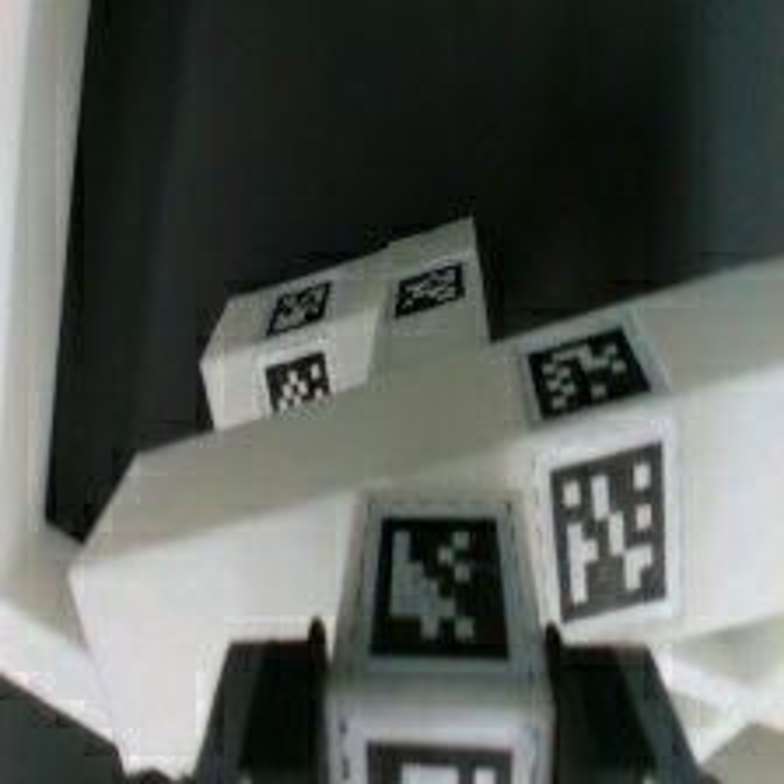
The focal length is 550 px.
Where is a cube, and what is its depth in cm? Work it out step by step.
Position in the image: (274, 348)
Endpoints: (205, 371), (379, 317)
Span in the image = sqrt((379 - 205)^2 + (371 - 317)^2) = 182 px
True span ≈ 5.8 cm
Depth = focal length * true span / span in the image = 550 * 5.8 / 182 = 17.5 cm
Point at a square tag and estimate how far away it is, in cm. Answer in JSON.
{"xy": [435, 288], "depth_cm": 17.1}
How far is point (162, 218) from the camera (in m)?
0.198
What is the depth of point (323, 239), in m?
0.197
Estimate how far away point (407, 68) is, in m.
0.182
